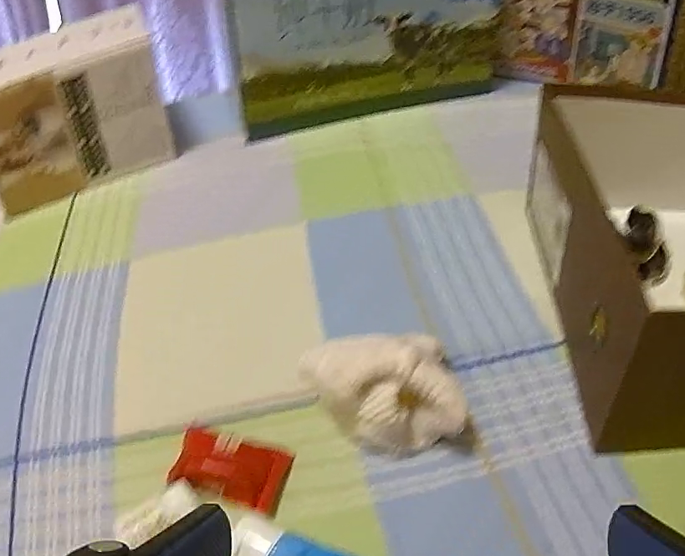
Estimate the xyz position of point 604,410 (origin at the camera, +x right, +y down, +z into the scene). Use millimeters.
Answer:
(143, 71, 314)

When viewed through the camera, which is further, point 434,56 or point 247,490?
point 434,56

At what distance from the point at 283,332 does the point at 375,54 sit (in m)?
0.318

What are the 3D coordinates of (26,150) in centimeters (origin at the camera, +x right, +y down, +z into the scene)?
(-29.5, -12.5, 52.2)

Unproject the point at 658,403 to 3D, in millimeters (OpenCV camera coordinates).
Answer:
(168, 64, 297)

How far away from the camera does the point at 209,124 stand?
65.0 cm

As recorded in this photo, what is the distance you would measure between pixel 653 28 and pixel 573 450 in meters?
0.510

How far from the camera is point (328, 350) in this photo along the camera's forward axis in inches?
14.47

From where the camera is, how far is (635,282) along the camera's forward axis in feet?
0.891

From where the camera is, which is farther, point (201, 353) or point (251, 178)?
point (251, 178)

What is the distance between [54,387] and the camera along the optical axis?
401 mm

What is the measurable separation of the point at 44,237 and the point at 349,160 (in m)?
0.291

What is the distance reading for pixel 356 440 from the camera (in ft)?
1.167

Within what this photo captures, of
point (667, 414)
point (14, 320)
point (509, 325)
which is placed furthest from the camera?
point (14, 320)

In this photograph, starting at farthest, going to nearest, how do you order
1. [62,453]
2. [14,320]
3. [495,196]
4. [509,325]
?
[495,196]
[14,320]
[509,325]
[62,453]

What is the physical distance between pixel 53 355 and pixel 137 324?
69mm

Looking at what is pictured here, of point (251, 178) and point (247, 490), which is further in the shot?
point (251, 178)

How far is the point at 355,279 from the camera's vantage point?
459 mm

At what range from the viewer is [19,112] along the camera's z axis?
49.7cm

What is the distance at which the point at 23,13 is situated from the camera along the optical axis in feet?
4.159

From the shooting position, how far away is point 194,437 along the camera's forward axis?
0.346 meters

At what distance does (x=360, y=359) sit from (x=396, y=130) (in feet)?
1.154

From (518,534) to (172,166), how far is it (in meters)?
0.463
